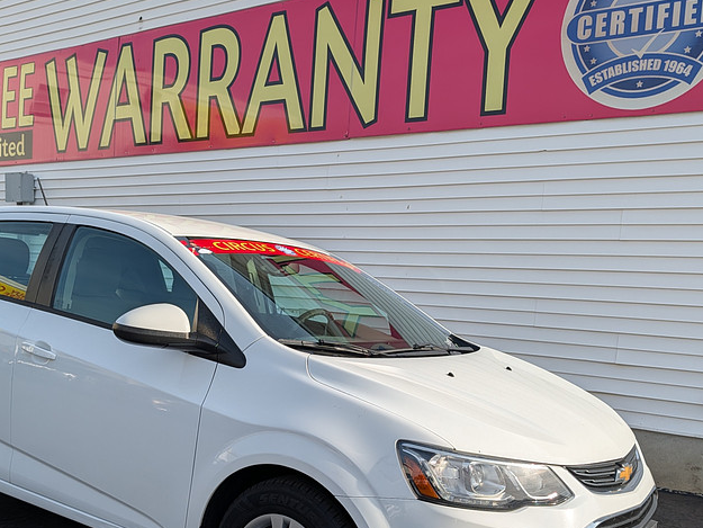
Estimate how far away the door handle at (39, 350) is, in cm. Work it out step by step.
Endpoints: (21, 343), (56, 358)
Physical span ≈ 15.5 cm
Span in the image = √((56 - 21)² + (358 - 343)²) = 38 px
Focal length ≈ 800 px
Depth = focal length · physical span / span in the image = 800 · 15.5 / 38 = 326.3 cm
